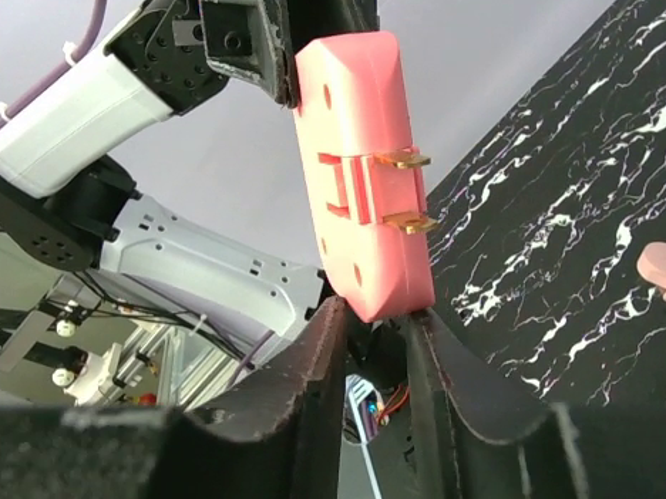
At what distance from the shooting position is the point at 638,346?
16.60 inches

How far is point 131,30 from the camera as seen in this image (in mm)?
314

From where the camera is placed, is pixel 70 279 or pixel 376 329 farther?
pixel 70 279

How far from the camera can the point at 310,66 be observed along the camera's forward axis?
0.13 meters

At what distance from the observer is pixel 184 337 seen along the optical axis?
3.813 feet

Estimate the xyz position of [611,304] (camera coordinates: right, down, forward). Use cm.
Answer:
(24.0, 4.8, 46.2)

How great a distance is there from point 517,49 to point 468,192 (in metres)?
0.24

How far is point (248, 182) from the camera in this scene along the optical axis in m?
0.82

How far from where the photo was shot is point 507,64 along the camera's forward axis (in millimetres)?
783

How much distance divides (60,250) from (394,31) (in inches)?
19.81

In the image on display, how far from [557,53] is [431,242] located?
1.064 feet

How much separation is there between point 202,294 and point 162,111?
20.9 cm

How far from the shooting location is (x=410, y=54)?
76.3 centimetres

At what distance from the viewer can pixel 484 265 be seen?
61.8 cm

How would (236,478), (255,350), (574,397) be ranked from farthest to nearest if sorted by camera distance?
1. (255,350)
2. (574,397)
3. (236,478)

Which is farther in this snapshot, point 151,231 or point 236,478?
point 151,231

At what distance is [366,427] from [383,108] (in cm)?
55.7

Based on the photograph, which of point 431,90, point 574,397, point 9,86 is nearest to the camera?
point 574,397

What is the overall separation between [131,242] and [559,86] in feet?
1.80

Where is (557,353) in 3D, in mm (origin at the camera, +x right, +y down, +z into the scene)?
(198, 92, 479)

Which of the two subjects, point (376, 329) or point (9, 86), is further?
point (9, 86)

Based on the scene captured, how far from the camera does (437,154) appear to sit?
32.63 inches

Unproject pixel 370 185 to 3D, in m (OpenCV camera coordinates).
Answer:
(0.008, -0.013, 0.113)
